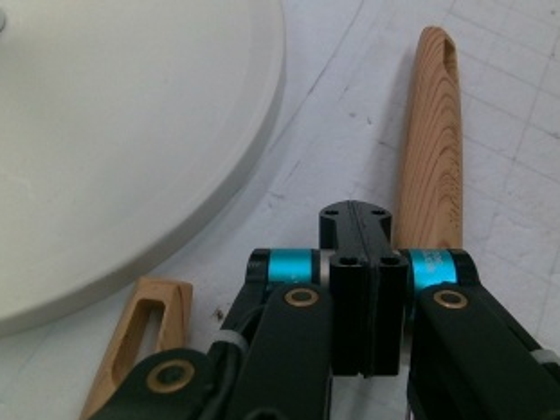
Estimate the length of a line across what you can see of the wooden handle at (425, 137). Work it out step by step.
Actual size ≈ 1.9 cm
Edges: (406, 137), (461, 137)
Apparent size = 461 - 406 = 55 px
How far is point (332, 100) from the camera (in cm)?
14.8
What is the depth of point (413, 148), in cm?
12.7
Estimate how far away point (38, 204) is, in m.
0.11
